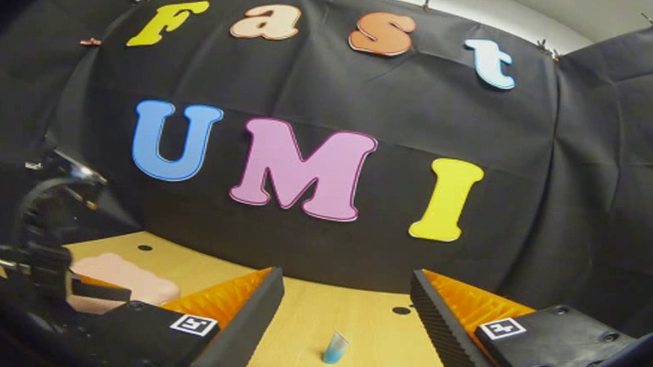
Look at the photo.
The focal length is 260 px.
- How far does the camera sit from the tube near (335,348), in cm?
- 39.4 centimetres
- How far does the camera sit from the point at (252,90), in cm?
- 70.2 centimetres
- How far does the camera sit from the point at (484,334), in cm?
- 5.8 centimetres
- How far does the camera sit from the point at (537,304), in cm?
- 61.4 centimetres
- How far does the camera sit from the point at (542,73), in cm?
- 62.6 centimetres
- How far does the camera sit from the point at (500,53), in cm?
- 64.3 centimetres
